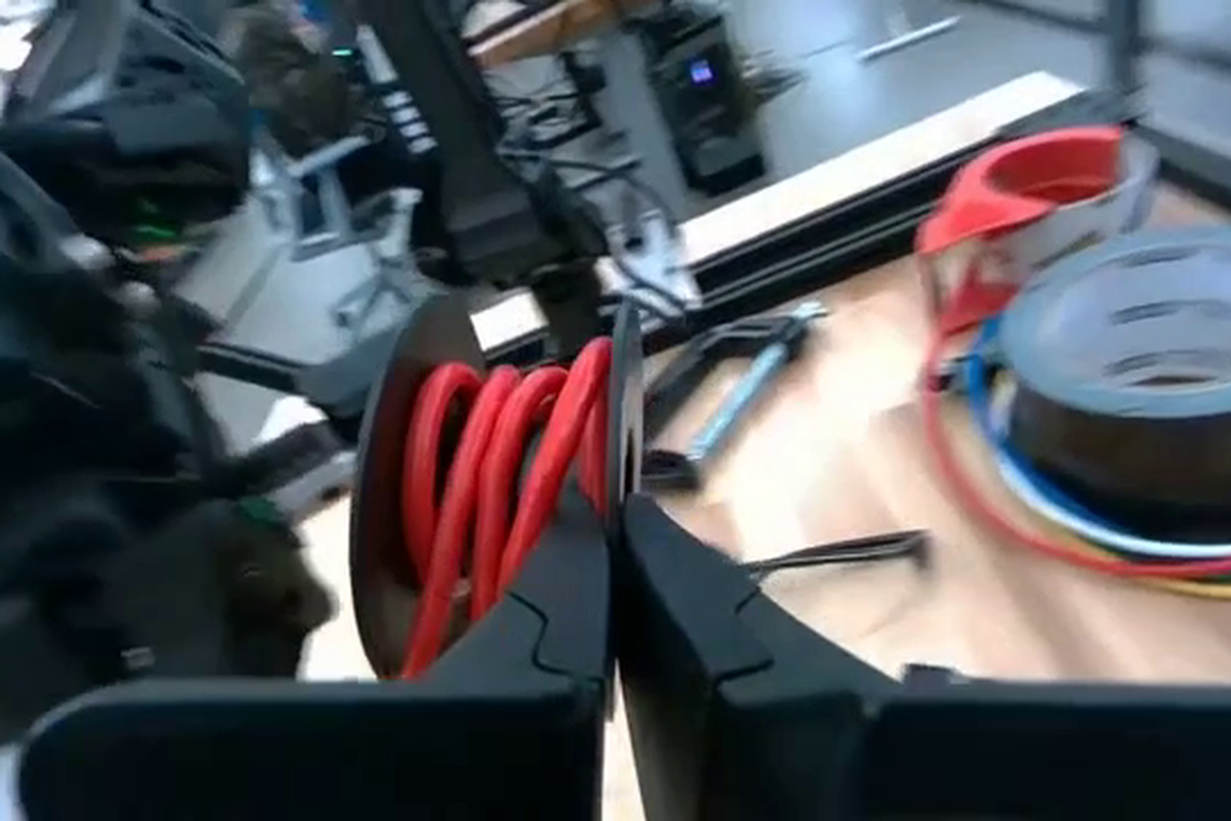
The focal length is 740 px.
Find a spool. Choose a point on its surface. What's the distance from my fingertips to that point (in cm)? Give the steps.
Where the fingertips would meet: at (608, 529), depth ≈ 10.9 cm
Spool: at (1136, 327), depth ≈ 29.4 cm
Ahead = object depth − fingertip depth = 29.4 − 10.9 = 18.5 cm
Right of the fingertips ≈ 23.1 cm
Down from the fingertips ≈ -4.9 cm
Distance = √(ahead² + right² + down²) = √(18.5² + 23.1² + (-4.9)²) = 30.0 cm
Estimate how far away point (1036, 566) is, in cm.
30.4
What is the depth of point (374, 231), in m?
2.743
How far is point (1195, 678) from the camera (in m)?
0.251
